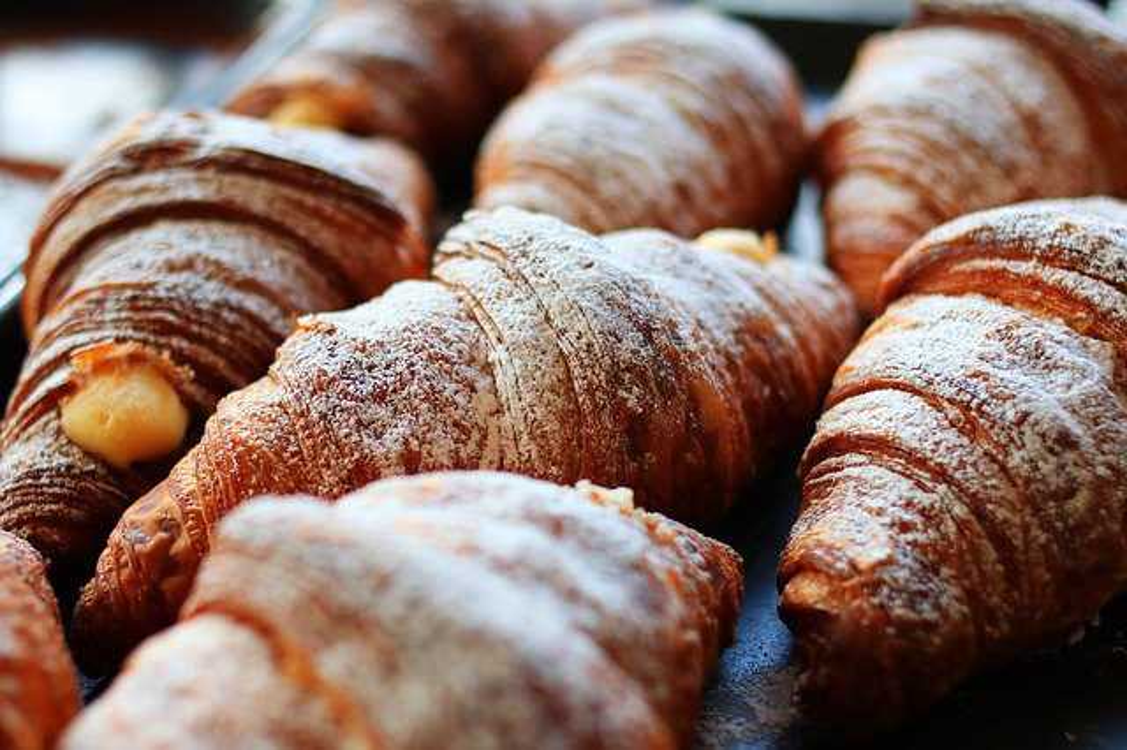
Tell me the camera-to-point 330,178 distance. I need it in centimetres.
37.3 centimeters
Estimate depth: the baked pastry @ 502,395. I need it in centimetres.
32.3 centimeters
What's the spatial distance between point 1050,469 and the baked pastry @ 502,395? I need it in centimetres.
9.3 centimeters
